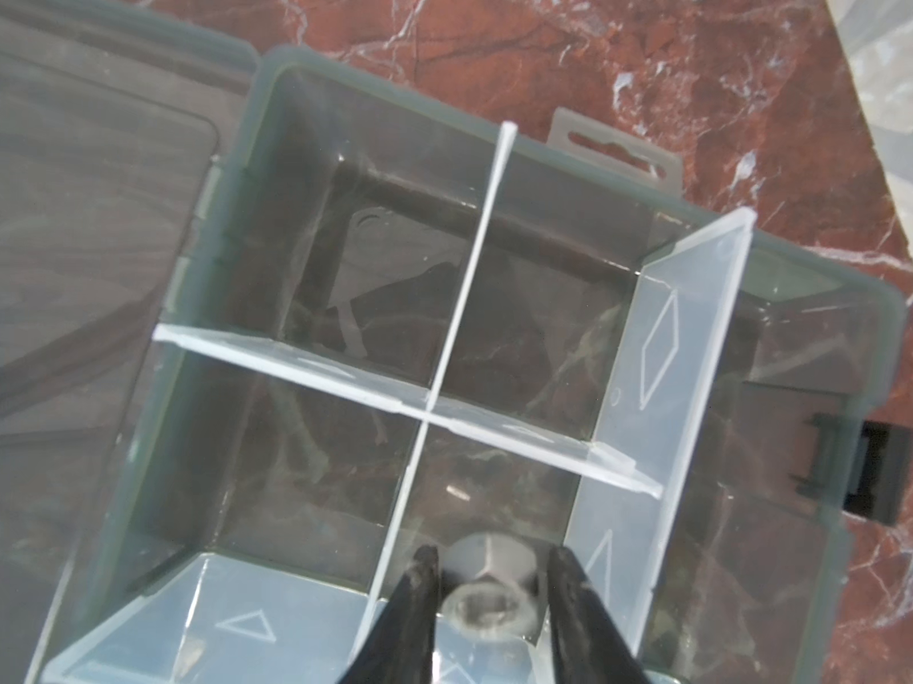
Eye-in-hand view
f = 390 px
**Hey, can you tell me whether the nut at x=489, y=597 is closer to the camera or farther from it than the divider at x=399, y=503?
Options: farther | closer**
closer

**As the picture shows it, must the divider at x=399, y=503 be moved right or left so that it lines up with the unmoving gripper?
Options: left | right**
right

